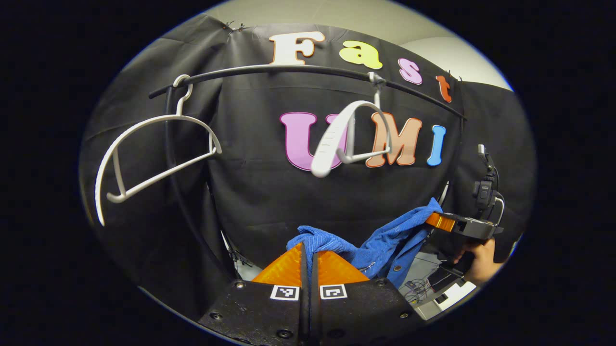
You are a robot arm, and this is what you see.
Operator: What distance is there between pixel x=418, y=264 and the black rail at x=308, y=69 (millimeters)? Roughly is fine.
Robot: about 1661 millimetres
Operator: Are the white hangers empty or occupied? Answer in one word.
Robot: Empty
Operator: Need depth of pixel x=370, y=230 from the camera. Answer in millimeters. Roughly is fine.
Robot: about 818 millimetres
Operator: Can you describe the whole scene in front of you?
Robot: A black cloth backdrop carries colourful letters, and two white hangers hang from a dark rail in front of it. Below, a blue garment lies near your orange-tipped gripper. On the right, a person's hand is near another device with an orange tip.
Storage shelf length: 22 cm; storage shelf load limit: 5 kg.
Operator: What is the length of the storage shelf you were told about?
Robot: 22 cm
Operator: From where the camera is, is the black rail at x=308, y=69 the more distant one compared to pixel x=418, y=264?
Robot: no
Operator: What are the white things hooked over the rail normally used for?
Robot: Hanging up clothes
